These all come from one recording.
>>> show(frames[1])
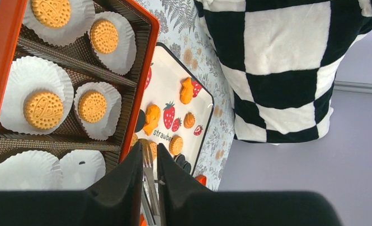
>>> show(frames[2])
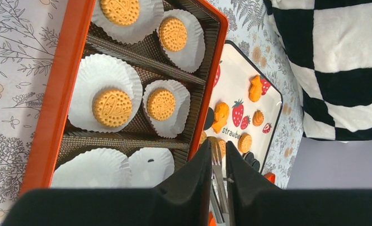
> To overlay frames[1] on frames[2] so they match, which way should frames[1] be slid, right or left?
right
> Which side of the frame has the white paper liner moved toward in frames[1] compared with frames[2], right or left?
left
